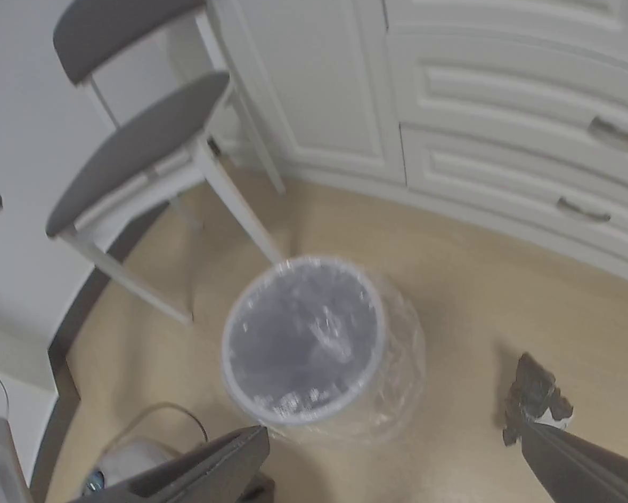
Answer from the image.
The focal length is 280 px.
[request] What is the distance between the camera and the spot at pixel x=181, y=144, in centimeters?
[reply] I'd estimate 38.7 cm.
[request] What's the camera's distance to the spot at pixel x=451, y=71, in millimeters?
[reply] Depth: 374 mm.
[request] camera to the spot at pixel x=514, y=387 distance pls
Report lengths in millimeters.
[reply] Its depth is about 308 mm.
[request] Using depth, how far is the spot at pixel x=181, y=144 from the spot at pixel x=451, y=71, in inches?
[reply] approx 16.6 in
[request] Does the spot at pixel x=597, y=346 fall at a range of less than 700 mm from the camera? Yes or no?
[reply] yes
